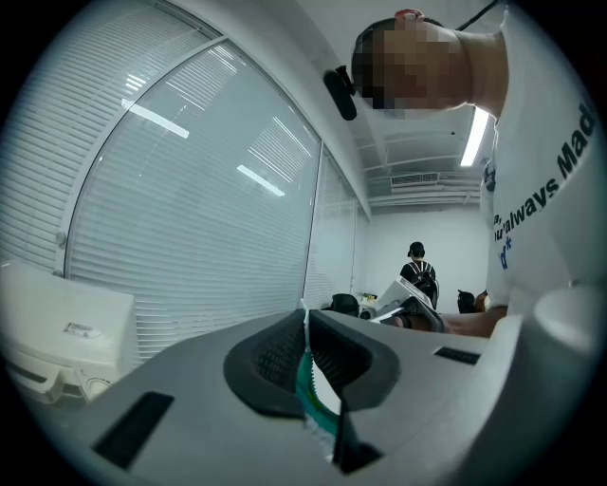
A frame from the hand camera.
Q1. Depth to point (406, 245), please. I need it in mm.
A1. 2351 mm

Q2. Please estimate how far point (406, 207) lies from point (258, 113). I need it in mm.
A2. 3030 mm

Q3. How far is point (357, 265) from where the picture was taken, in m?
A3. 1.89 m

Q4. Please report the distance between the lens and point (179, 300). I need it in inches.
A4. 14 in

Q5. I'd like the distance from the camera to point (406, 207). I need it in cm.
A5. 254 cm

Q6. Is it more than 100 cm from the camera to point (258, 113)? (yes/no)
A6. no

